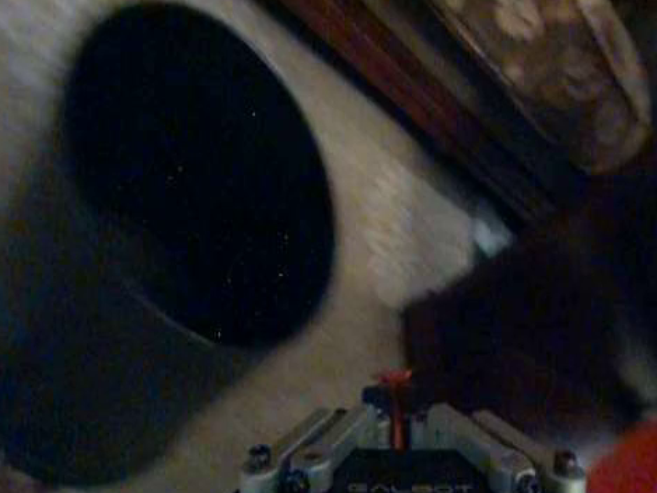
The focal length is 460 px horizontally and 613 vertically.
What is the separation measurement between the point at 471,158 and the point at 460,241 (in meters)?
0.158

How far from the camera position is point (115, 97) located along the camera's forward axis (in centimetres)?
40.6

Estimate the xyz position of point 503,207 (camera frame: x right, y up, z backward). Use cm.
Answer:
(52.6, 8.7, -132.2)

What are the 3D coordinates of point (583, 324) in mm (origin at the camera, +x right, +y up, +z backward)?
(349, -80, -590)

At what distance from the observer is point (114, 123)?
1.407 ft

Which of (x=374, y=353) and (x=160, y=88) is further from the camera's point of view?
(x=374, y=353)

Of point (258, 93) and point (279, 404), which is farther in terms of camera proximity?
point (279, 404)

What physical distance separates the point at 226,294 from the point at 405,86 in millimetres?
580

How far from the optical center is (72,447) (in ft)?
1.338

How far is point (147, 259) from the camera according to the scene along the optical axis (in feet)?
1.728

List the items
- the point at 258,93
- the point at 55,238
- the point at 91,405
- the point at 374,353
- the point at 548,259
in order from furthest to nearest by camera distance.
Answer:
the point at 374,353 > the point at 548,259 > the point at 258,93 > the point at 91,405 > the point at 55,238

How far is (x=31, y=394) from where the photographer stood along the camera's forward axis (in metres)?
0.379

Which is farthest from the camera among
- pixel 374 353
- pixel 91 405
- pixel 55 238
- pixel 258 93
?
pixel 374 353

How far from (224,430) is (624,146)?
0.994 meters

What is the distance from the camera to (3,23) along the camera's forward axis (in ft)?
1.797

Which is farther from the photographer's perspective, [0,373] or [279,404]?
[279,404]

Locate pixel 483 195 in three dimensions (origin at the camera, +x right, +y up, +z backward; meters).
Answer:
(0.445, 0.110, -1.266)

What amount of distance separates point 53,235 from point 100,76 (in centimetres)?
10.7

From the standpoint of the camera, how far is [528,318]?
0.650m

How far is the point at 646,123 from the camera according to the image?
0.984 meters

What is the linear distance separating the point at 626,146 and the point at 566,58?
318 mm

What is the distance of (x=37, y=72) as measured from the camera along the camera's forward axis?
1.813 ft

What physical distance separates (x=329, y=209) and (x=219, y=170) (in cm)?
14.2
